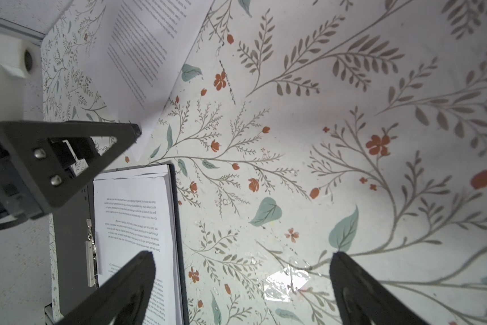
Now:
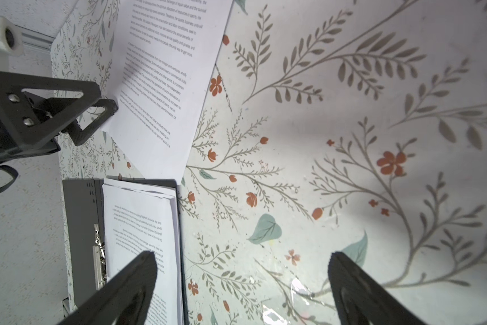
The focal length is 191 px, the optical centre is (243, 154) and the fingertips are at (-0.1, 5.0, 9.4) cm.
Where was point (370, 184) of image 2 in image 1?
[360, 164]
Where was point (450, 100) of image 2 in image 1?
[423, 91]
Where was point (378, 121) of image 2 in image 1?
[366, 110]
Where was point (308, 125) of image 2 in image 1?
[307, 115]
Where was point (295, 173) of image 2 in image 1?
[295, 157]
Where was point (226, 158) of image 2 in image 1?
[229, 148]
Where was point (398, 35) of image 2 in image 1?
[382, 38]
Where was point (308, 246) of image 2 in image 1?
[306, 224]
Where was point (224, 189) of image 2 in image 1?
[227, 177]
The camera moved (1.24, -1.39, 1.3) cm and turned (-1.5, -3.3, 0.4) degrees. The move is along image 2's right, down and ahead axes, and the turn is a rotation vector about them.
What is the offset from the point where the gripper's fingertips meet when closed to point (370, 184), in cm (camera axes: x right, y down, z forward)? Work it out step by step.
Match in image 1: (360, 164)
Lens distortion: small
Without the rotation = (360, 164) rotated by (1.5, 3.3, -0.4) degrees = (376, 158)
Parallax in y = 158 − 184 = -26 px
Pixels from centre = 158 − 154 = 4 px
Depth = (focal length × move down − pixels from centre × move ahead) ÷ parallax = (191 × (-1.39) − 4 × 1.3) ÷ (-26) = (-265.49 − 5.2) ÷ (-26) = -270.69 ÷ (-26) = 10.4 cm
Right of the camera = (x − centre x) × depth ÷ focal length = (370 − 243) × 10.4 ÷ 191 = 6.9 cm
Down from the camera = (y − centre y) × depth ÷ focal length = (184 − 154) × 10.4 ÷ 191 = 1.6 cm
Offset = (right, down, depth) − fingertips = (6.9, 1.6, 10.4) − (-0.1, 5.0, 9.4) = (7.0, -3.4, 1.0) cm
Would the fingertips close on that exact spot? no
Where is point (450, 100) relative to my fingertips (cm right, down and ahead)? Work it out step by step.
Match in image 1: (423, 91)
Lens distortion: small
Without the rotation = (423, 91) rotated by (1.5, 3.3, -0.4) degrees = (446, 80)
Parallax in y = 80 − 100 = -20 px
Pixels from centre = 80 − 154 = -74 px
Depth = (focal length × move down − pixels from centre × move ahead) ÷ parallax = (191 × (-1.39) − (-74) × 1.3) ÷ (-20) = (-265.49 − (-96.2)) ÷ (-20) = -169.29 ÷ (-20) = 8.5 cm
Right of the camera ≈ 9.3 cm
Down from the camera ≈ -2.2 cm
Offset = (right, down, depth) − fingertips = (9.3, -2.2, 8.5) − (-0.1, 5.0, 9.4) = (9.4, -7.2, -0.9) cm
Would the fingertips close on that exact spot? no
